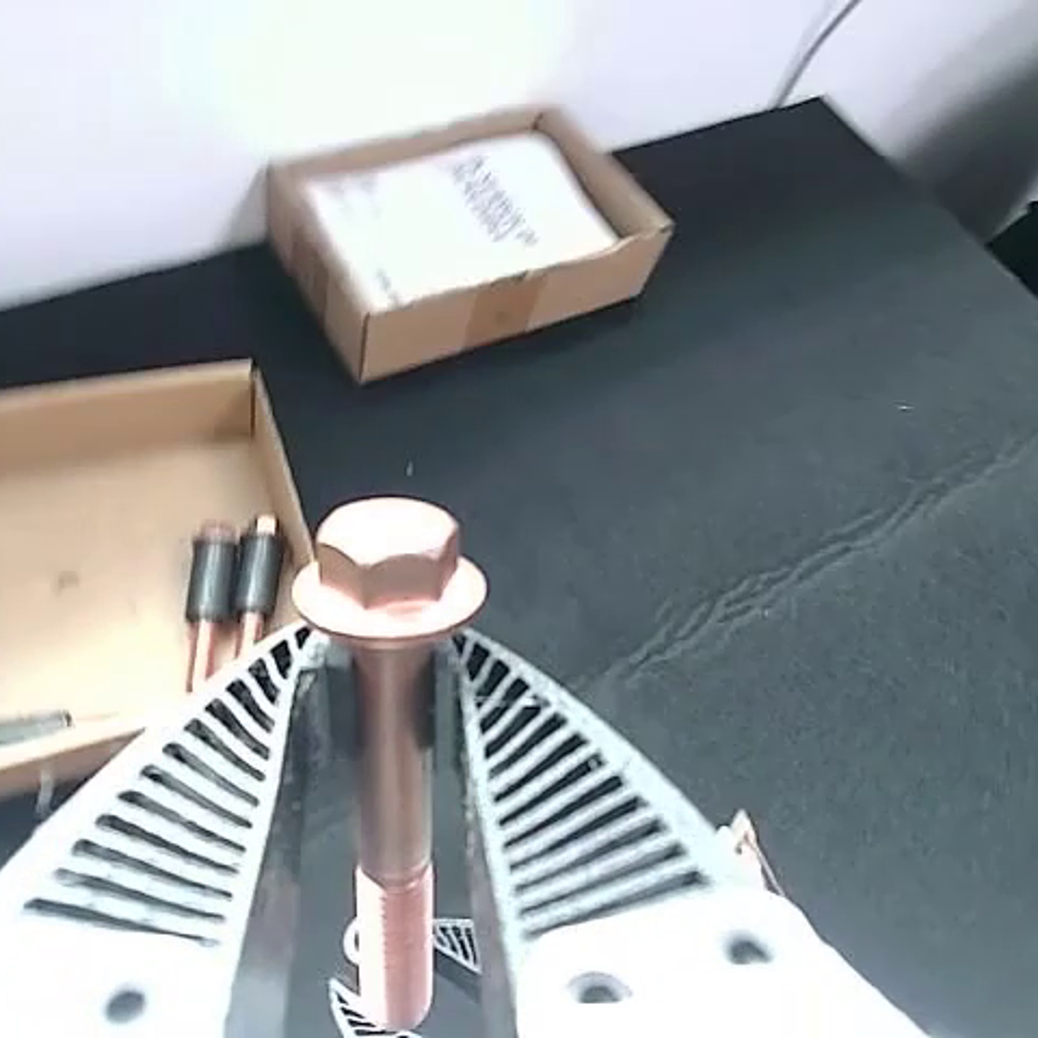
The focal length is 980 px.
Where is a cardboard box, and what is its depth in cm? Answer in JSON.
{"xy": [416, 334], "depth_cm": 56.2}
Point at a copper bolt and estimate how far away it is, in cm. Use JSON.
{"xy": [388, 584], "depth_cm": 11.7}
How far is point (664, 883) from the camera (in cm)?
8.8
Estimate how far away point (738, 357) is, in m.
0.65
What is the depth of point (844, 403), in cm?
64.9
